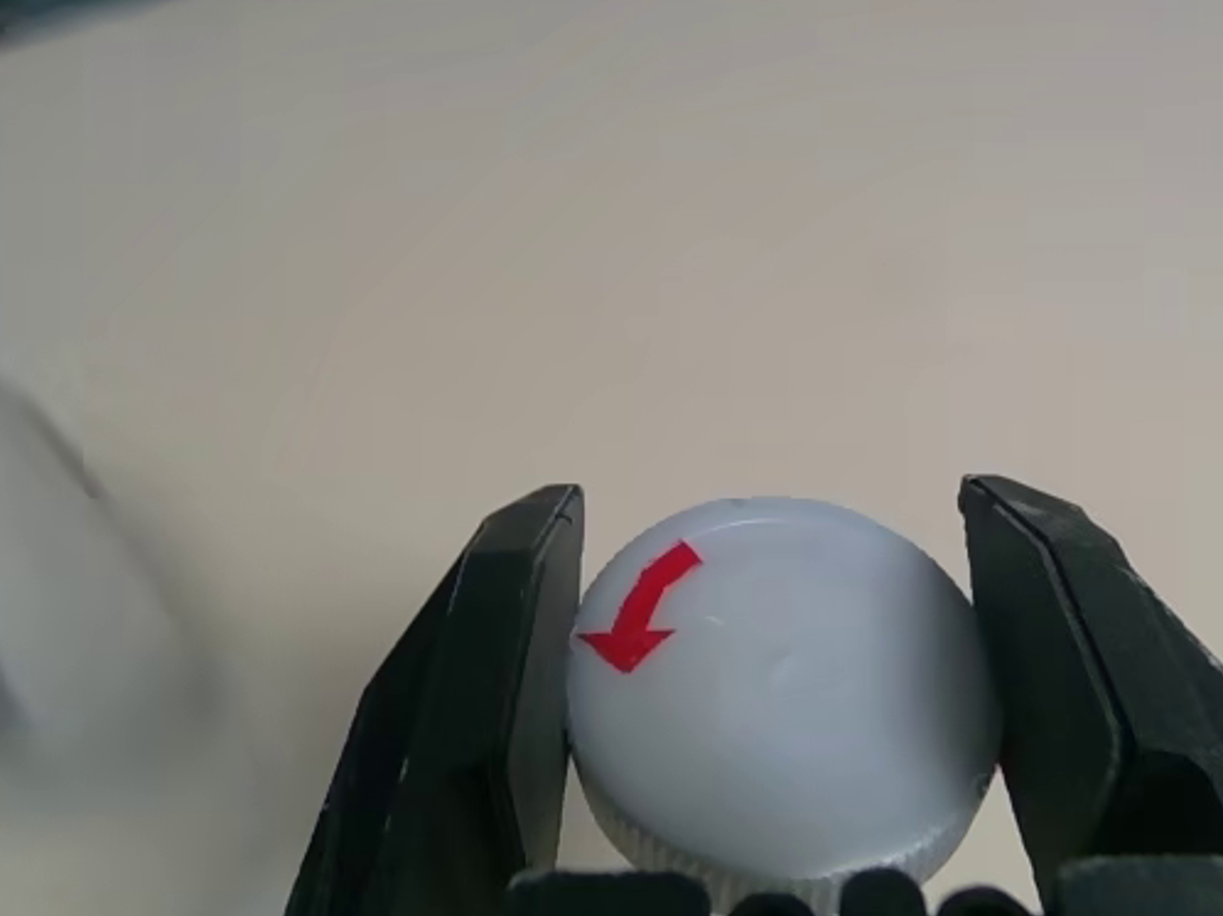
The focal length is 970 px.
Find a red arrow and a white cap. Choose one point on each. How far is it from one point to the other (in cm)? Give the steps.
Red arrow: pixel (627, 644), depth ≈ 10.8 cm
White cap: pixel (787, 718), depth ≈ 10.0 cm
Gap in the image plane ≈ 1.8 cm
Depth gap = 10.8 - 10.0 = 0.8 cm
Distance = √(gap in the image plane² + depth gap²) = √(1.8² + 0.8²) = 2.0 cm
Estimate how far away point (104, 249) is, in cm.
46.1
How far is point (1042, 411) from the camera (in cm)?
37.8
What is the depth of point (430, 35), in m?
0.68
